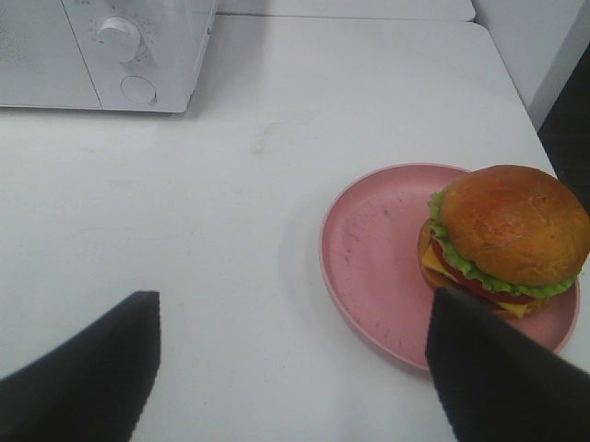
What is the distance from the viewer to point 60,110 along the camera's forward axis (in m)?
0.537

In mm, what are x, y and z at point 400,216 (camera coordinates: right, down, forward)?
(99, 13, 432)

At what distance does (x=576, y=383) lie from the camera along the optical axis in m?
0.076

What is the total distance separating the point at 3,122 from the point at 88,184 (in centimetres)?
15.3

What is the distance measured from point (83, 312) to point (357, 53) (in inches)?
18.08

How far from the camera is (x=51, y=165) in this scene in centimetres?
48.1

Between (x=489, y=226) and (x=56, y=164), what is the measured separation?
41.8 centimetres

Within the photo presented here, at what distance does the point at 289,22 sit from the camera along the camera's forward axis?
0.673m

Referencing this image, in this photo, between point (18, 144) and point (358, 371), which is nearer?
point (358, 371)

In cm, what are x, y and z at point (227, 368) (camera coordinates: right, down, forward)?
(-5.1, 12.4, 34.7)

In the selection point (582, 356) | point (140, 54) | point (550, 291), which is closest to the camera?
point (550, 291)

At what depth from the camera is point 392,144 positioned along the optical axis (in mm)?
508

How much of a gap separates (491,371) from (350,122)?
0.462m

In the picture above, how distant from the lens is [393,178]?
0.447m

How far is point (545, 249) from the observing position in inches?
11.75

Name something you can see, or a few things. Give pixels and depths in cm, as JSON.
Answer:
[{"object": "burger", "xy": [508, 240], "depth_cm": 30.6}, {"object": "white worktop", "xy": [277, 165], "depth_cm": 48.4}, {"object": "pink plate", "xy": [372, 253], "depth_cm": 40.5}]

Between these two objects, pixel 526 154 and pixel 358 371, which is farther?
pixel 526 154

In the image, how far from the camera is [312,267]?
1.325 feet
